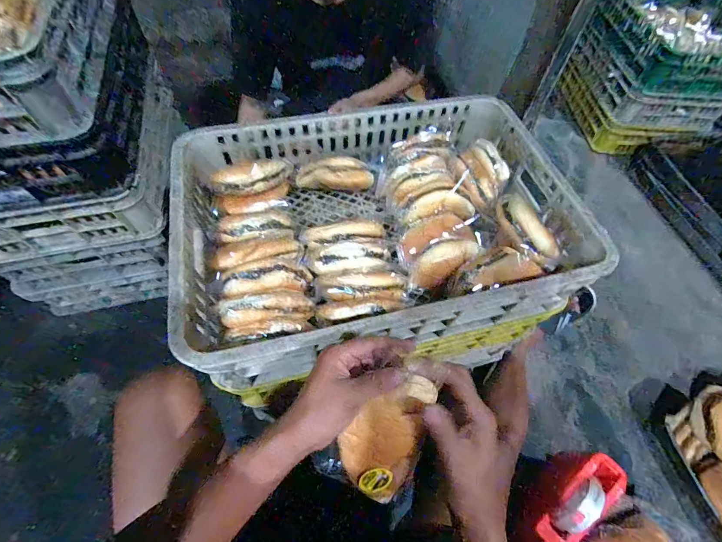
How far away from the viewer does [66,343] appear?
1.01 metres

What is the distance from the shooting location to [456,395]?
0.32 meters

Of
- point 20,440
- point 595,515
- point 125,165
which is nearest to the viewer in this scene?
point 595,515

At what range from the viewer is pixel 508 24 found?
94.3 centimetres

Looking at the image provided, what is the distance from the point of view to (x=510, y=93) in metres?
1.07

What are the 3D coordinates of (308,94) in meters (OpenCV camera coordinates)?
(-0.140, -0.471, 0.928)

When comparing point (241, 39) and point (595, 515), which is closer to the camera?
point (595, 515)

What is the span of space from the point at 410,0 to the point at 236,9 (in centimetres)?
42.1

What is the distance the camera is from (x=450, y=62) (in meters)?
0.98

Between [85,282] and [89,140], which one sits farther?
[85,282]

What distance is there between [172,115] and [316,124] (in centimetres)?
69.8

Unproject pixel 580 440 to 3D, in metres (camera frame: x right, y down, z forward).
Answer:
(0.552, 0.424, 0.860)

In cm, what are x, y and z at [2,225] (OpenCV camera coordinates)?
(-71.1, -9.0, 69.4)

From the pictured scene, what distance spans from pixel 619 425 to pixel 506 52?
1.07 metres

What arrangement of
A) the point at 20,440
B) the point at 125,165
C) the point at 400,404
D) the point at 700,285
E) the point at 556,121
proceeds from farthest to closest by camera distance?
the point at 556,121 > the point at 700,285 > the point at 20,440 > the point at 125,165 > the point at 400,404

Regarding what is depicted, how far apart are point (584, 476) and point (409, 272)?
0.42 m

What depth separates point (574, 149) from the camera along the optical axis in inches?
57.99

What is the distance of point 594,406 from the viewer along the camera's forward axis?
0.90 meters

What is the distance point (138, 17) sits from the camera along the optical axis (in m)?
0.86

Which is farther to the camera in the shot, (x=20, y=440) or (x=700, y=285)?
(x=700, y=285)

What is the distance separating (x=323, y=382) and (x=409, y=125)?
539 mm

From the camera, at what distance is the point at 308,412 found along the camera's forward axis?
0.31 meters

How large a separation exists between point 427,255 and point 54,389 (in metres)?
1.09
